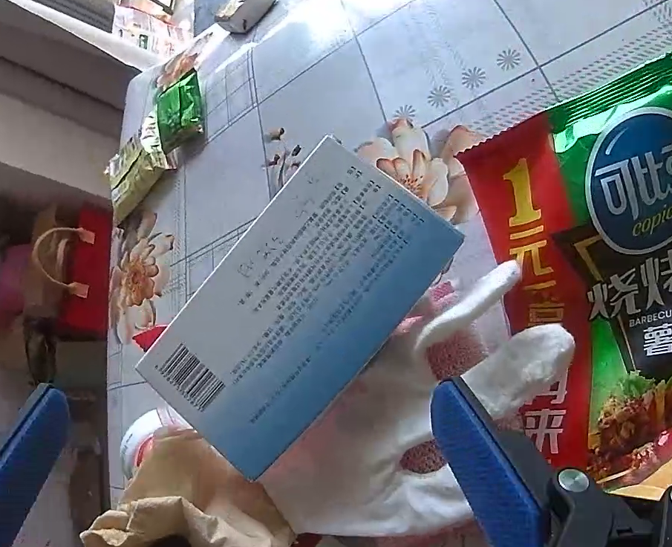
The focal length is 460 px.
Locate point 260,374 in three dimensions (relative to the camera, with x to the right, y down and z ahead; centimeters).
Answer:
(-2.9, 4.0, 17.4)

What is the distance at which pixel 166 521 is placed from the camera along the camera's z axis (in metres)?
0.15

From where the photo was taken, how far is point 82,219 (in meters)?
1.08

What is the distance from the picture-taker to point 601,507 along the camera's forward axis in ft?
0.21

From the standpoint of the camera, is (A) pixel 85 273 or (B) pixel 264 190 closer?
(B) pixel 264 190

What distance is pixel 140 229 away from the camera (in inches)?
16.56

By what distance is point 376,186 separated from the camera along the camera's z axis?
178 mm

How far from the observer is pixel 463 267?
8.84 inches

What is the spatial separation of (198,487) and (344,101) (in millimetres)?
249

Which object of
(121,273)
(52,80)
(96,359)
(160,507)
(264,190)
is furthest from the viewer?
(96,359)

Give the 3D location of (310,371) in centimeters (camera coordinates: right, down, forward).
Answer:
(-0.9, 3.8, 17.4)

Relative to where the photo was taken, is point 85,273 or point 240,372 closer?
point 240,372

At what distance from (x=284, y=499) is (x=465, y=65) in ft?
0.82

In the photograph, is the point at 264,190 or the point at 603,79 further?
the point at 264,190

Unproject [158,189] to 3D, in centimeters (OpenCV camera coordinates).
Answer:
(-17.2, -8.3, 41.8)

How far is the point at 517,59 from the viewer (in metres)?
0.22

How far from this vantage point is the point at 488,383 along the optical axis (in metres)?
0.16

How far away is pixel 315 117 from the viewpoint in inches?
12.22

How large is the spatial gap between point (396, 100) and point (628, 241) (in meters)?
0.17

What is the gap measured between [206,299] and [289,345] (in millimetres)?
38

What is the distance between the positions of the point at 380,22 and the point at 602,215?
218mm

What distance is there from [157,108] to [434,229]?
0.34 meters

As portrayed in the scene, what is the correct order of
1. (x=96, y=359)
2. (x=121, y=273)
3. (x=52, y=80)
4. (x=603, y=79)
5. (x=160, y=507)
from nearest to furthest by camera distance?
(x=160, y=507) → (x=603, y=79) → (x=121, y=273) → (x=52, y=80) → (x=96, y=359)
